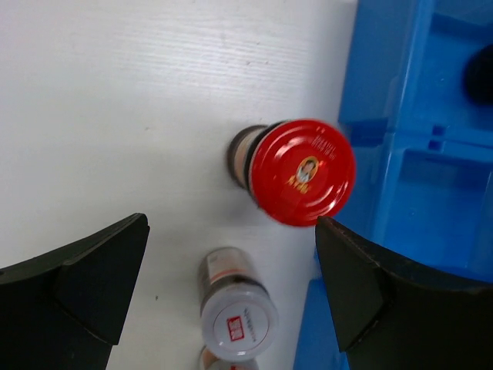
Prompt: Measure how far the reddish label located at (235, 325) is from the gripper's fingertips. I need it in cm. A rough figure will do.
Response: ~12 cm

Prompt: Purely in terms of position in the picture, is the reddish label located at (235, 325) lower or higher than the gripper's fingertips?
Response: Lower

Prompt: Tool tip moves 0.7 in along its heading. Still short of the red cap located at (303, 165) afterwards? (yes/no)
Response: Yes

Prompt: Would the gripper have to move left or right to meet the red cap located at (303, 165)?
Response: Right

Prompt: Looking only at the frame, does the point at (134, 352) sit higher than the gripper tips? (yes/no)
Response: No

